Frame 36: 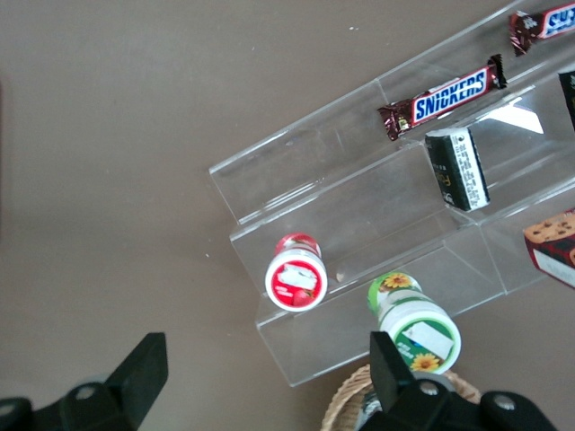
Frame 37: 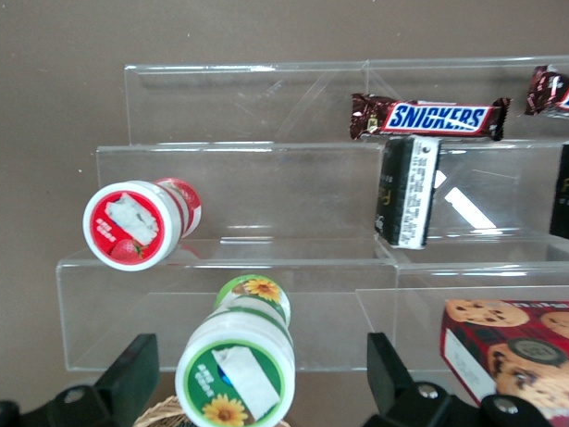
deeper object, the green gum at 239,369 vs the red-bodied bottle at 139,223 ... the red-bodied bottle
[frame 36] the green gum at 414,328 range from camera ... 243 mm
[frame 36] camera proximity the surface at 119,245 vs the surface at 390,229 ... the surface at 390,229
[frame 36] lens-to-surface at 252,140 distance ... 449 mm
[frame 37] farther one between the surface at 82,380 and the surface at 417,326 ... the surface at 82,380
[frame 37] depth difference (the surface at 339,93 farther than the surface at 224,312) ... 189 mm
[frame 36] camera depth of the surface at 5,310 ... 510 mm
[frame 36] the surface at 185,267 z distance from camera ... 487 mm
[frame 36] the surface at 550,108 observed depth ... 410 mm
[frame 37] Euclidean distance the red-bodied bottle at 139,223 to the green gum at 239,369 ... 107 mm
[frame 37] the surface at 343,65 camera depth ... 360 mm
